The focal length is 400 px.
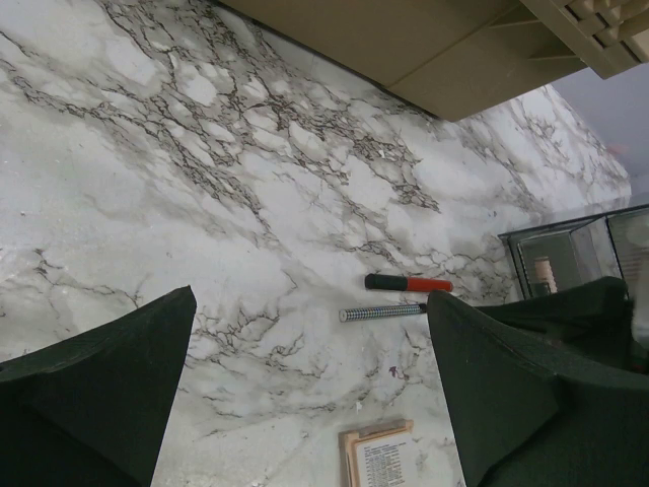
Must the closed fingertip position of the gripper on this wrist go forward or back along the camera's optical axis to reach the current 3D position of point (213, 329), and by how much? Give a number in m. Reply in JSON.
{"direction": "forward", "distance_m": 0.106}

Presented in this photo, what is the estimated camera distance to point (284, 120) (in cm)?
31.4

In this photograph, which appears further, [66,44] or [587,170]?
[587,170]

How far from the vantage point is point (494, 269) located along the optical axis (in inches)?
17.90

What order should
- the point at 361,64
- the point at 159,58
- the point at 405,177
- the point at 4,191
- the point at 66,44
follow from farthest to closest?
1. the point at 405,177
2. the point at 361,64
3. the point at 159,58
4. the point at 66,44
5. the point at 4,191

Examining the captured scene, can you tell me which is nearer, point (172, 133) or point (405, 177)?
point (172, 133)

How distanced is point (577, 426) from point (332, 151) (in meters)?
0.300

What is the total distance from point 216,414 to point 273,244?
0.391ft

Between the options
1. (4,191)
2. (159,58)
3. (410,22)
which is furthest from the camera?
(410,22)

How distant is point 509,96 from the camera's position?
0.376m

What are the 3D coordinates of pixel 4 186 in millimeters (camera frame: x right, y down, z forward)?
(-167, -32, 203)

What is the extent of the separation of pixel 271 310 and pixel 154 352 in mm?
167

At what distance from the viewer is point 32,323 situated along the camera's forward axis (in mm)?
201

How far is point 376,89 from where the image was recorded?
15.12 inches

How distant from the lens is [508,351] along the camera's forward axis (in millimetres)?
87

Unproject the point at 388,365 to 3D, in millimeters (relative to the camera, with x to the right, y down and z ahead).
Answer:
(52, 100, 337)

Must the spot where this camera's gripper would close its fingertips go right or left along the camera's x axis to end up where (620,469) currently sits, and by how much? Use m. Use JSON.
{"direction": "right", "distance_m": 0.049}

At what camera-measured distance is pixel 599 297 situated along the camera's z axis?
0.209 meters

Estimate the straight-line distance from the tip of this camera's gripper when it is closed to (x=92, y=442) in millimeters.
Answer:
81

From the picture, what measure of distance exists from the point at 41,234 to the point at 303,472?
22.3cm

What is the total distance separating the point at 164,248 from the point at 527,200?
0.467 metres

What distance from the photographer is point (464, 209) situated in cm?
43.8

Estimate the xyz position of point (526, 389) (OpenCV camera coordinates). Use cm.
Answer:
(3.9, 2.7, 7.6)

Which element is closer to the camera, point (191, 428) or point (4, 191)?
point (4, 191)

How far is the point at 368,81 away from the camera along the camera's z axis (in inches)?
14.92

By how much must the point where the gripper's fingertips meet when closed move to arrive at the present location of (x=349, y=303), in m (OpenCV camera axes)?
(0.024, 0.026, 0.173)

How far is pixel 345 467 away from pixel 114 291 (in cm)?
20.6
